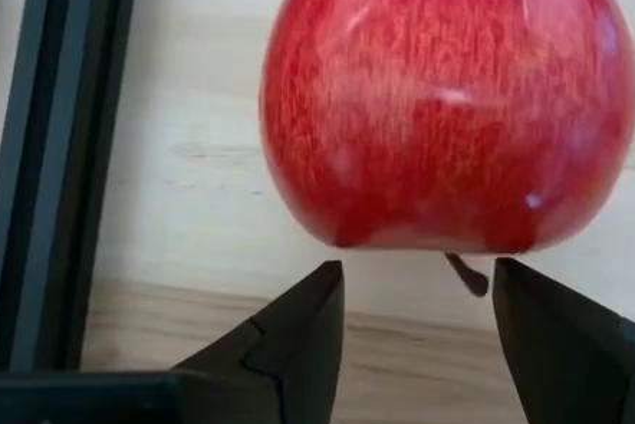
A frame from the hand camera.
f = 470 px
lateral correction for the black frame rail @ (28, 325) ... left
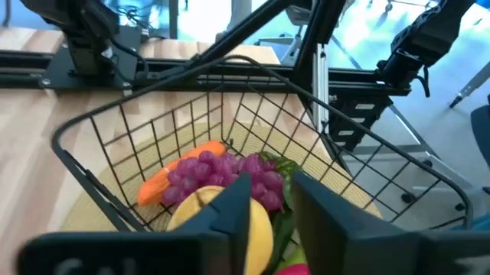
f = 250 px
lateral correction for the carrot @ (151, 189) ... left
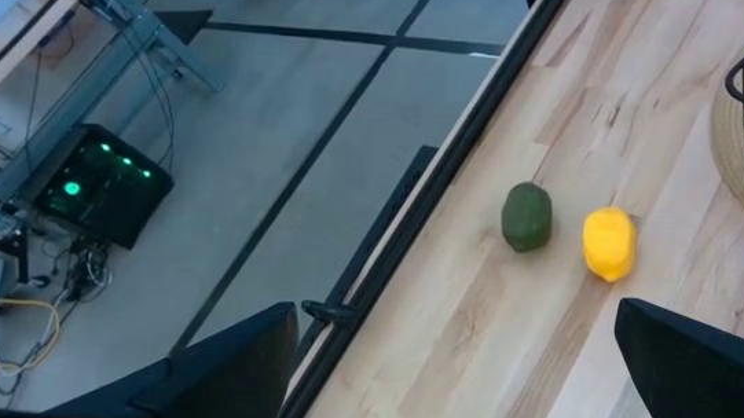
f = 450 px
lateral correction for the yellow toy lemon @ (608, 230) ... right
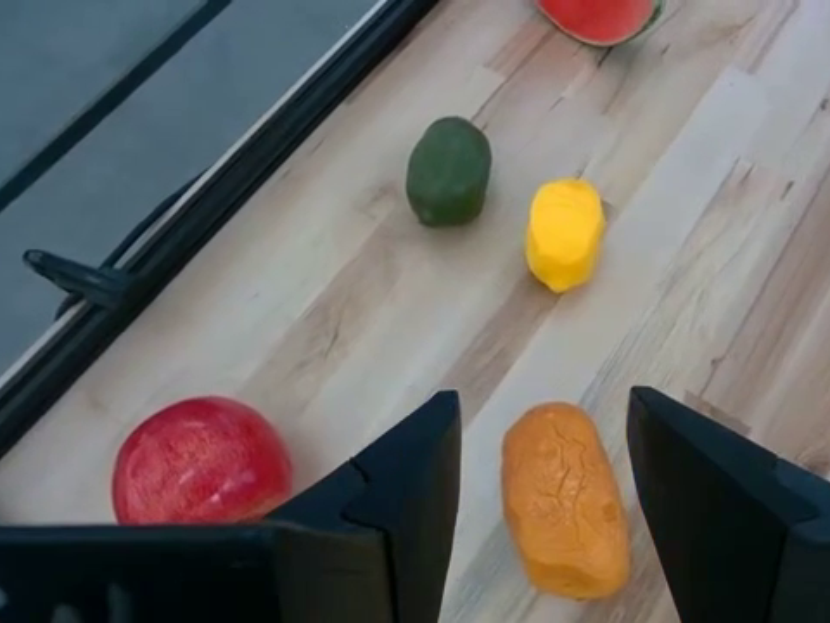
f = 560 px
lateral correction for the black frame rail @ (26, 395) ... left
